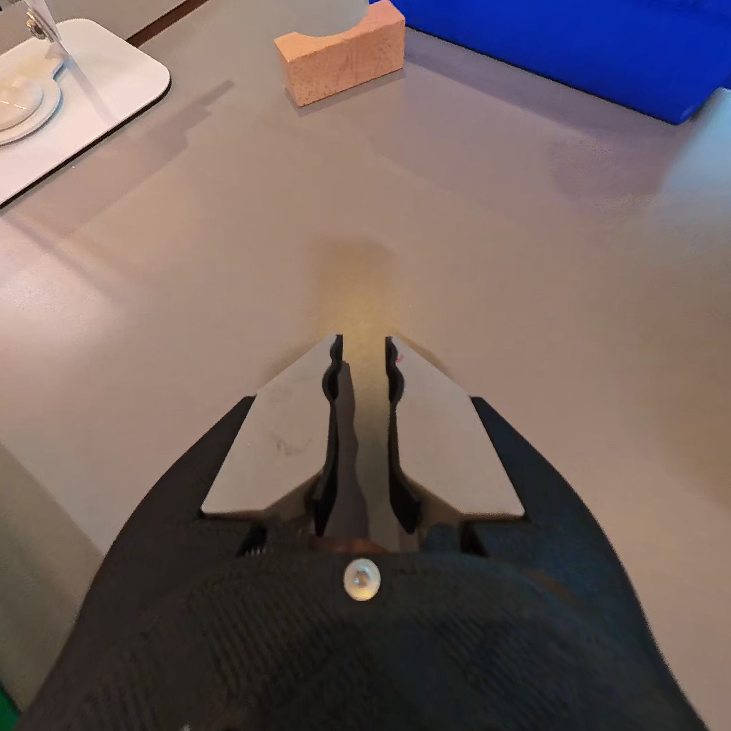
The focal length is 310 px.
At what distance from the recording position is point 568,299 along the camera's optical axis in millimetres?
171

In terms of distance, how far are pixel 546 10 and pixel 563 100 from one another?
0.052m

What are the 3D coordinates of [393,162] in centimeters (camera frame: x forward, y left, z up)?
(21.3, -1.9, 14.1)

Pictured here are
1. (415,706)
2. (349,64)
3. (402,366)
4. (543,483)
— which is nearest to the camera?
(415,706)

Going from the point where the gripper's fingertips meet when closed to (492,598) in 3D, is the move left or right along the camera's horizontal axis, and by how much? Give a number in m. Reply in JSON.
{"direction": "right", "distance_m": 0.020}

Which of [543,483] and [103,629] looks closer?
[103,629]

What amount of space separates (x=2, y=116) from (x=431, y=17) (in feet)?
1.116

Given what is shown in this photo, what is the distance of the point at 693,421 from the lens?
0.480 ft

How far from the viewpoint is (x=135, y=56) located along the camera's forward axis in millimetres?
264

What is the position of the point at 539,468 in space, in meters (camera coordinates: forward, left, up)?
(0.073, -0.041, -0.024)

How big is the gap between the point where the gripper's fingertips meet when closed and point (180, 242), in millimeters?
146

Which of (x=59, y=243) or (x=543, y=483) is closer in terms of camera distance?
(x=543, y=483)

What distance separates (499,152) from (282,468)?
0.804 ft

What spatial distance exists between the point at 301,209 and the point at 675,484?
250 millimetres

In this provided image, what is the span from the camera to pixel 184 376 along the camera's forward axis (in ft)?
0.559

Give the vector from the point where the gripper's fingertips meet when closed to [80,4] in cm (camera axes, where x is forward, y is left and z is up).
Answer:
(15.2, 28.2, 34.4)

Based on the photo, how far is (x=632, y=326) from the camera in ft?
0.537

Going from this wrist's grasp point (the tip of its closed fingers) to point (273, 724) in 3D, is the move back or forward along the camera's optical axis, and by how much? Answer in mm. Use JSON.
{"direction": "back", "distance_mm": 116}

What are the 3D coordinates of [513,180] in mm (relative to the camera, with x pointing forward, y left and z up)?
(201, -97, 121)

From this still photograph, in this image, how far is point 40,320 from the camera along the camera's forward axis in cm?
18.8

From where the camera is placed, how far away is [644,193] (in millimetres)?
191

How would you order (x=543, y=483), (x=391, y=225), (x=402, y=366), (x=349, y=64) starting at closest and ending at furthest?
(x=543, y=483), (x=402, y=366), (x=391, y=225), (x=349, y=64)

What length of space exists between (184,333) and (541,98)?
29.7 centimetres

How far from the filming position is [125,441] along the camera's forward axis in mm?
160

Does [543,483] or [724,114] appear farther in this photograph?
[724,114]

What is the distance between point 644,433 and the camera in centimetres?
14.6

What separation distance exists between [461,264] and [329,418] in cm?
14.0
